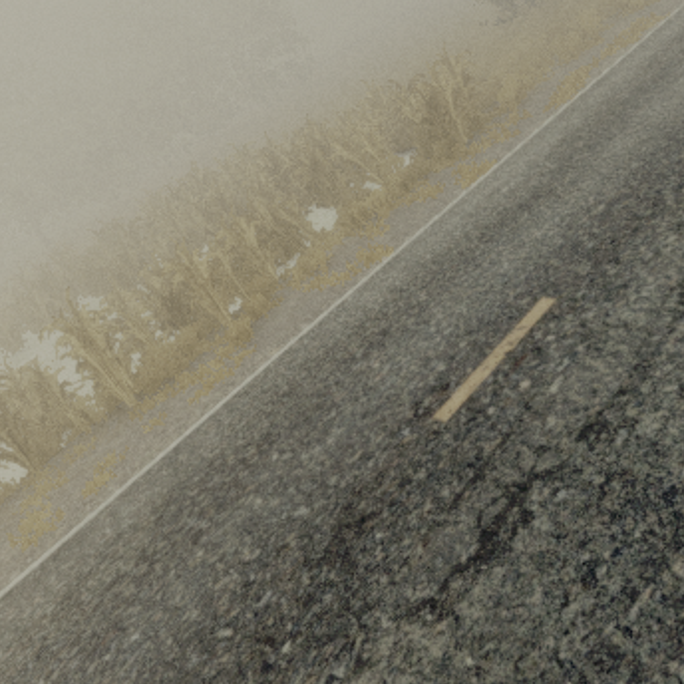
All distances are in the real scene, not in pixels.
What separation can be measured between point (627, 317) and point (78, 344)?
7.79 metres

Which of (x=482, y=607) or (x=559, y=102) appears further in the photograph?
(x=559, y=102)

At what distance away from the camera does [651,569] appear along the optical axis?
3798 millimetres

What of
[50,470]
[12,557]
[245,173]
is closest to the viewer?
[12,557]

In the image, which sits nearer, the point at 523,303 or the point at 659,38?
the point at 523,303

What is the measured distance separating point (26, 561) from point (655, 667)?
7043 millimetres

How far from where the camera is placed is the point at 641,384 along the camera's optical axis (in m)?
4.87

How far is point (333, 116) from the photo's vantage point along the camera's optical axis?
24629 millimetres

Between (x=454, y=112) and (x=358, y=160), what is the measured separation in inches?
96.5

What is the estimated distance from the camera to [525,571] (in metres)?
4.16

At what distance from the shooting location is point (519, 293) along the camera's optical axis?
6727 millimetres

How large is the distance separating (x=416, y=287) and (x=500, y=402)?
2993 mm

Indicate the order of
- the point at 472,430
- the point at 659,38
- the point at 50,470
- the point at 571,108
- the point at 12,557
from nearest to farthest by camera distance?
1. the point at 472,430
2. the point at 12,557
3. the point at 50,470
4. the point at 571,108
5. the point at 659,38

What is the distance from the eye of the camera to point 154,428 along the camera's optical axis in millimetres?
9335

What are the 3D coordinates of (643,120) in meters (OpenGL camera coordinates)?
(4.35, 3.22, -8.84)

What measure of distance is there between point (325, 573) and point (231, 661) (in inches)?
32.8

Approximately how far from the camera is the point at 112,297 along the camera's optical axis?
13.9 metres

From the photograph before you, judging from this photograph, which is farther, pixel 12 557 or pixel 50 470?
pixel 50 470
